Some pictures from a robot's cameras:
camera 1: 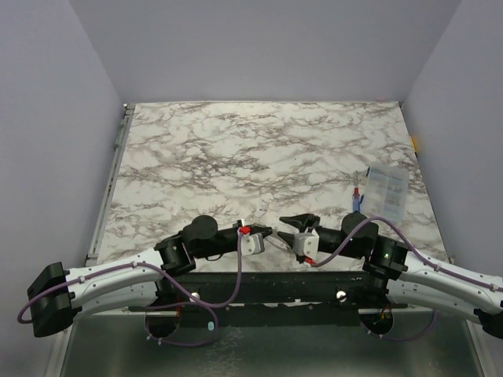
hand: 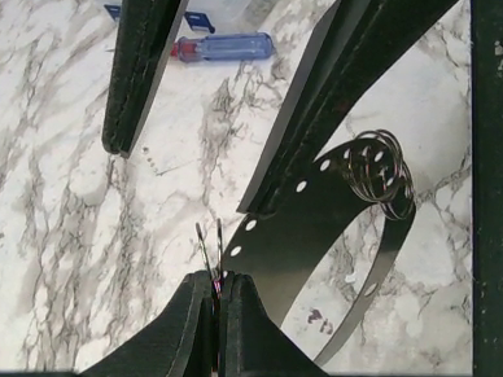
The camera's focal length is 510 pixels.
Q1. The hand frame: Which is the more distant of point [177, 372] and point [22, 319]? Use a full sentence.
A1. Between point [177, 372] and point [22, 319], the object deeper in the scene is point [22, 319].

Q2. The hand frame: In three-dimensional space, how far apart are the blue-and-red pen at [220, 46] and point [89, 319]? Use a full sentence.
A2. Going straight from the blue-and-red pen at [220, 46] to point [89, 319] covers 26.9 centimetres.

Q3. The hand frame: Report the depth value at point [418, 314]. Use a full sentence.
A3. Measured from the camera, point [418, 314] is 29.6 centimetres away.

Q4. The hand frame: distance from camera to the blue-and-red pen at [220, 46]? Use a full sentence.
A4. By my estimate, the blue-and-red pen at [220, 46] is 48.0 centimetres from the camera.

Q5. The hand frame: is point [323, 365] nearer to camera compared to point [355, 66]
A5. nope

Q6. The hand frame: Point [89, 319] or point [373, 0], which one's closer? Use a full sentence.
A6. Comparing how far point [373, 0] and point [89, 319] are from the camera, the nearer is point [373, 0].

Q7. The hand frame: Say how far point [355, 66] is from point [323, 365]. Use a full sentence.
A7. The vector from point [355, 66] to point [323, 365] has a length of 23.2 centimetres.

